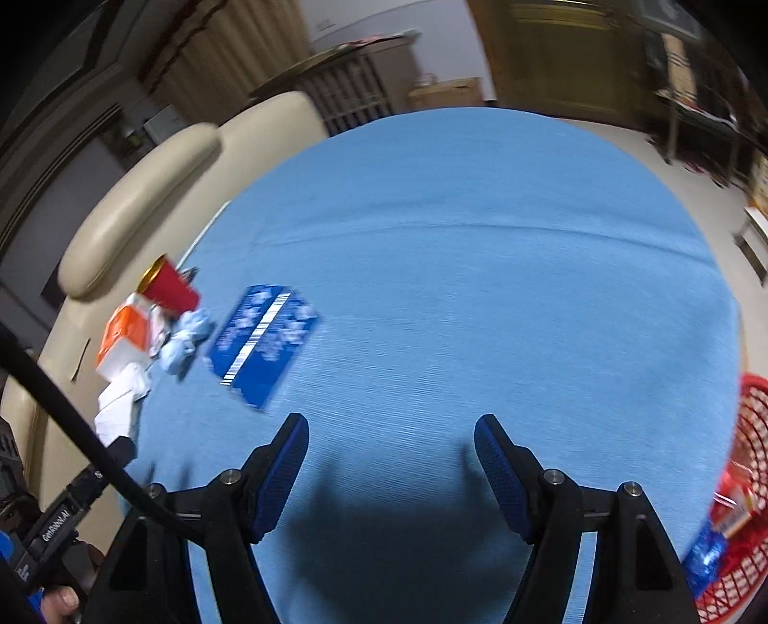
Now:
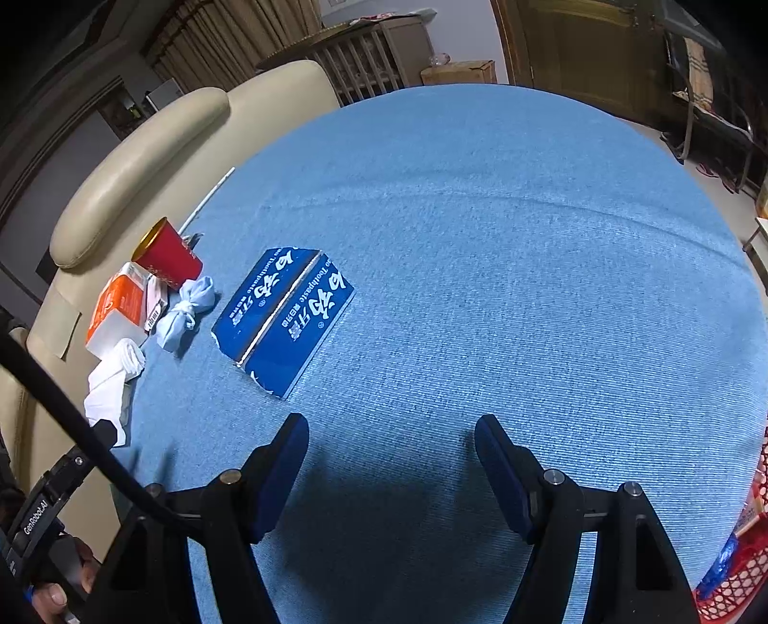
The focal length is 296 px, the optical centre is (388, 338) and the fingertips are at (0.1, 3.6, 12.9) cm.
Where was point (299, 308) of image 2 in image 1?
[273, 336]
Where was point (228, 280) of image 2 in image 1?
[221, 311]
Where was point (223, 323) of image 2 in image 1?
[214, 349]
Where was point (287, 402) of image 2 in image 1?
[268, 414]
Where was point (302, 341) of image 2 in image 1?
[276, 363]
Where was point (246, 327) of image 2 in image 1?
[231, 352]
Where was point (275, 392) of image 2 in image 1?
[257, 406]
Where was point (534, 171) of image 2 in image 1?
[508, 195]
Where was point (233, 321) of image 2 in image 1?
[219, 348]
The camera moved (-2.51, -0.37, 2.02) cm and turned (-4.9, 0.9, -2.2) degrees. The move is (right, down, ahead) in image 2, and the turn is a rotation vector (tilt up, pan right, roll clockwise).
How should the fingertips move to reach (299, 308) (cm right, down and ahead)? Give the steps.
Same point in image 1: (273, 336)
Lens distortion: too large to triangulate
Depth by eye ≈ 17.5 cm
Right of the camera ≈ -5.5 cm
Down from the camera ≈ -1.8 cm
Offset = (right, down, depth) − fingertips = (-5.5, -1.8, 17.5) − (0.1, 3.6, 12.9) = (-5.6, -5.4, 4.6) cm
If I closed now, would that point be between the fingertips? no
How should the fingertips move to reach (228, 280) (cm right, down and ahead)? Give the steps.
Same point in image 1: (221, 311)
Lens distortion: too large to triangulate
Depth by eye ≈ 27.5 cm
Right of the camera ≈ -16.8 cm
Down from the camera ≈ -6.1 cm
Offset = (right, down, depth) − fingertips = (-16.8, -6.1, 27.5) − (0.1, 3.6, 12.9) = (-16.9, -9.7, 14.6) cm
If I closed now, would that point be between the fingertips? no
